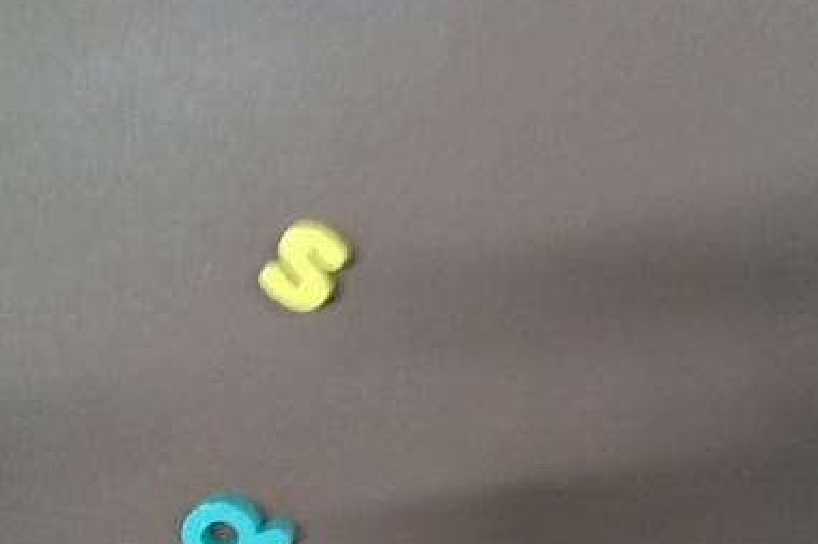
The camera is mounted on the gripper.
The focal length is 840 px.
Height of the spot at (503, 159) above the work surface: 0.0 centimetres
